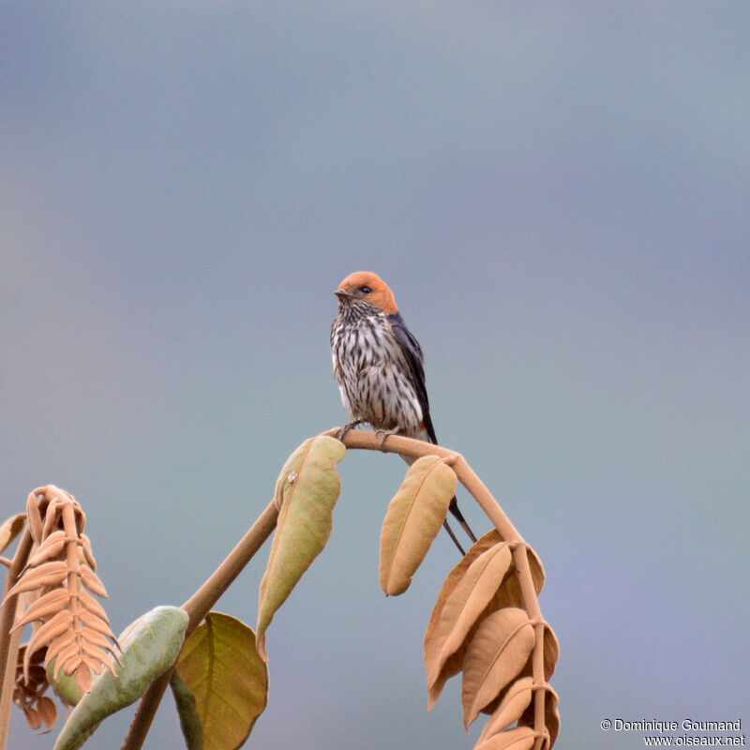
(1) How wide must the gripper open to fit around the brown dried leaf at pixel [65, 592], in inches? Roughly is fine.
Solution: The physical width of the brown dried leaf at pixel [65, 592] comes out to 2 in.
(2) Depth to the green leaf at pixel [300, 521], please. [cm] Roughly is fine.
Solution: The green leaf at pixel [300, 521] sits 83 cm from the camera.
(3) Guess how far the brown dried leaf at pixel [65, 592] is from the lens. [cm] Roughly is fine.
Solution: The estimated depth of the brown dried leaf at pixel [65, 592] from the camera is 79 cm.
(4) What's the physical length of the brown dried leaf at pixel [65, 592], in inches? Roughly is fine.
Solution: The longest visible dimension of the brown dried leaf at pixel [65, 592] is 4 in.
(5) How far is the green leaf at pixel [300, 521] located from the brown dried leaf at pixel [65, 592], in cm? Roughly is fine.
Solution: The distance separating the green leaf at pixel [300, 521] and the brown dried leaf at pixel [65, 592] is roughly 13 cm.
